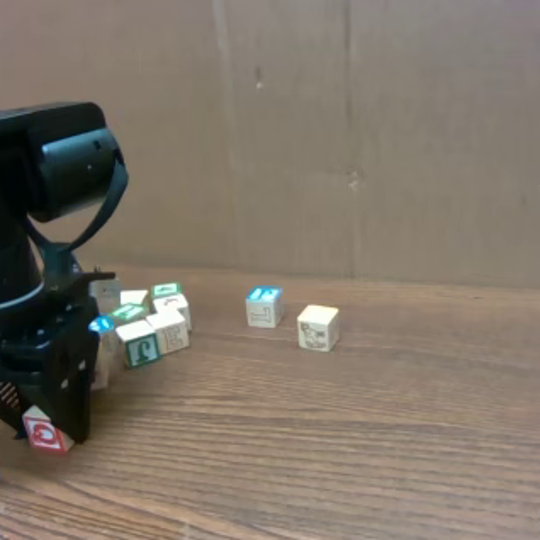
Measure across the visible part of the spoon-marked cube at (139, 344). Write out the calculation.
Actual size ≈ 3.9 cm
Opposite edges: (133, 323), (145, 364)
Size in pixels = √((145 - 133)² + (364 - 323)²) = 43 px
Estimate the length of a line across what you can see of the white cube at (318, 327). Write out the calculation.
Actual size ≈ 4.0 cm
Opposite edges: (318, 306), (318, 350)
Size in pixels = 350 - 306 = 44 px
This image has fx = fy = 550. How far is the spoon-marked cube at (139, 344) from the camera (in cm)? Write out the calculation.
Depth = focal length × actual size / size in pixels = 550 × 3.9 / 43 = 49.9 cm
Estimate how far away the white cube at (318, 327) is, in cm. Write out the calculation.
Depth = focal length × actual size / size in pixels = 550 × 4.0 / 44 = 50.0 cm
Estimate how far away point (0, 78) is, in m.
0.720
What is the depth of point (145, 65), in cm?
63.4
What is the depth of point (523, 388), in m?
0.427
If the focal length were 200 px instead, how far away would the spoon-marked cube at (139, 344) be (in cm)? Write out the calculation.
Depth = focal length × actual size / size in pixels = 200 × 3.9 / 43 = 18.1 cm
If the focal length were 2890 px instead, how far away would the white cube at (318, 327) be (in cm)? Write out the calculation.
Depth = focal length × actual size / size in pixels = 2890 × 4.0 / 44 = 262.7 cm
